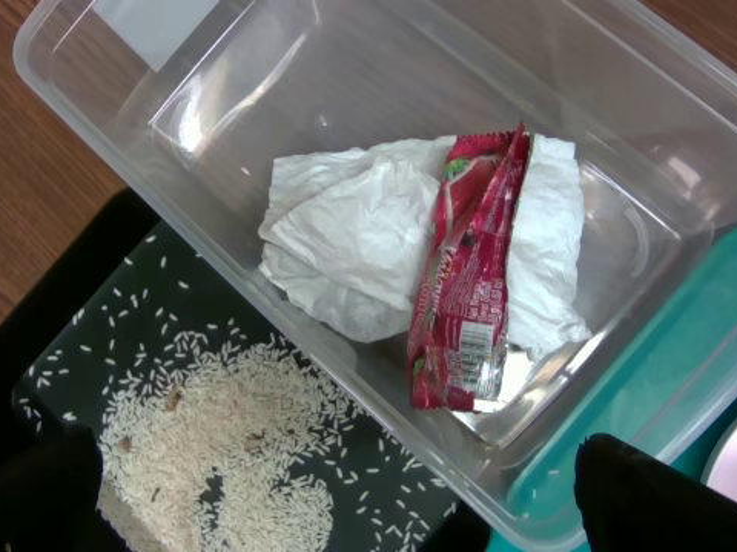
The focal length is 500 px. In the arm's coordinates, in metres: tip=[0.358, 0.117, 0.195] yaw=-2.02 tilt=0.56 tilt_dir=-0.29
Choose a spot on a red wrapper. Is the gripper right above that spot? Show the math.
Red wrapper: at (456, 336)
Going straight down, the gripper lands at: (363, 388)
Error right in the picture: about 0.041 m
Error up in the picture: about 0.020 m
Picture right, in the arm's axes = (cos(yaw), sin(yaw)) = (cos(-2.02), sin(-2.02)) = (-0.434, -0.901)
Picture up, in the arm's axes = (-sin(yaw), cos(yaw)) = (0.901, -0.434)
Move = error right * picture right + error up * picture up = 0.041 * (-0.434, -0.901) + 0.020 * (0.901, -0.434) = (0.000, -0.046) m
Goal = tip + move = (0.358, 0.117) + (0.000, -0.046) = (0.358, 0.071) m
Length of the move = sqrt(0.000^2 + (-0.046)^2) = 0.046 m
Lined up (within 0.02 m)? 0.046 >= 0.02, so no
